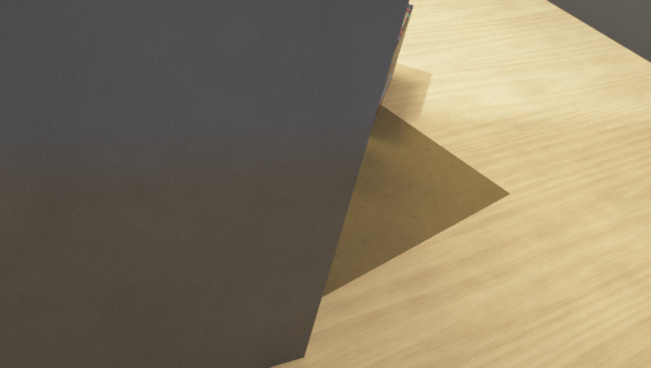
| farther from camera (the surface at column 410, row 277 vs the surface at column 113, row 262) | surface at column 410, row 277 |
| the surface at column 172, row 51 distance from viewpoint (centimeters) | 27.1 |
| distance camera to the surface at column 275, row 278 (centimeters) | 38.2 |
| farther target (the surface at column 527, row 46, the surface at column 248, row 171) | surface at column 527, row 46 |
| line length the surface at column 262, row 187 to the surface at column 172, row 51 (centimeters) | 8.6 |
